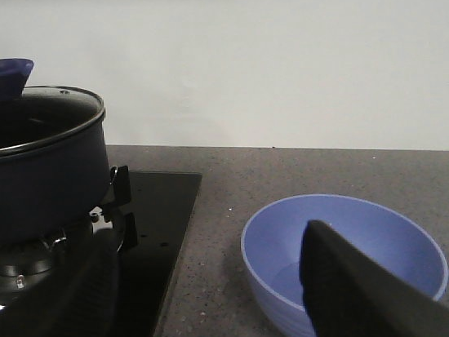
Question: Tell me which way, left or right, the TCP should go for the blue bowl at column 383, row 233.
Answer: Going by the photo, right.

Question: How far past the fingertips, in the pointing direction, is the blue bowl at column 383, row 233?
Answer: I'd say 0.200 m.

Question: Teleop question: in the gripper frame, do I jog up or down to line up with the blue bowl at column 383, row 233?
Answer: It's down.

